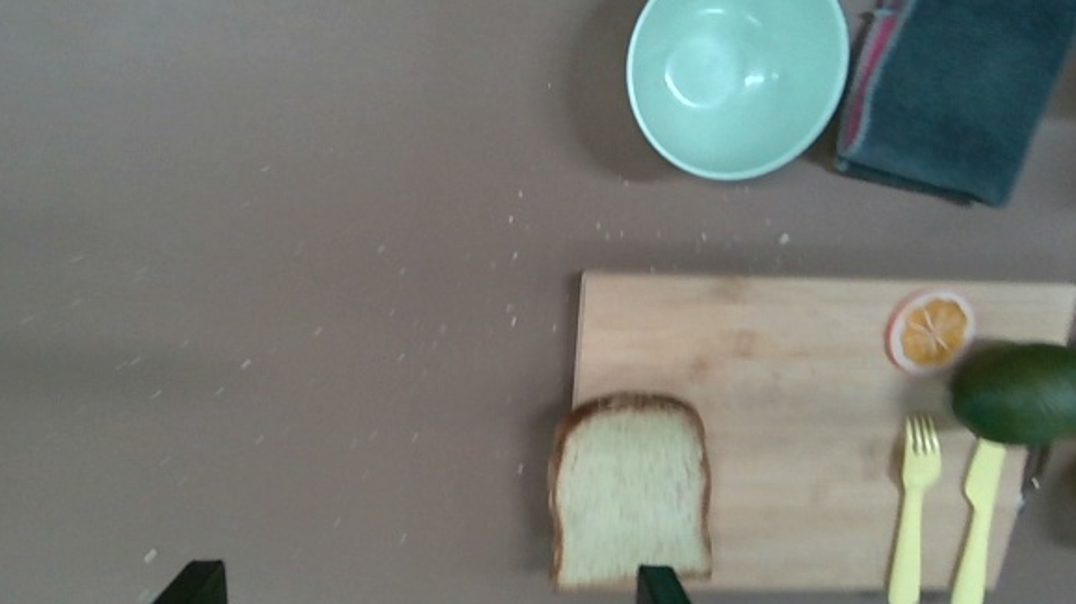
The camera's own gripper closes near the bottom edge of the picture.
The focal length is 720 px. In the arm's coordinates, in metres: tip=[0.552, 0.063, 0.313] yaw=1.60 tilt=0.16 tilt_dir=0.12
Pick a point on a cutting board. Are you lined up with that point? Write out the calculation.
Cutting board: at (801, 398)
Where the gripper would land: (456, 280)
Error right in the picture ≈ 0.234 m
Error up in the picture ≈ -0.083 m
Picture right, in the arm's axes = (cos(yaw), sin(yaw)) = (cos(1.60), sin(1.60)) = (-0.029, 1.000)
Picture up, in the arm's axes = (-sin(yaw), cos(yaw)) = (-1.000, -0.029)
Move = error right × picture right + error up × picture up = 0.234 × (-0.029, 1.000) + (-0.083) × (-1.000, -0.029) = (0.076, 0.236) m
New position = tip + move = (0.552, 0.063) + (0.076, 0.236) = (0.628, 0.299) m
Distance to move = √(0.076² + 0.236²) = 0.248 m
Lined up (within 0.02 m)? 0.248 ≥ 0.02, so no
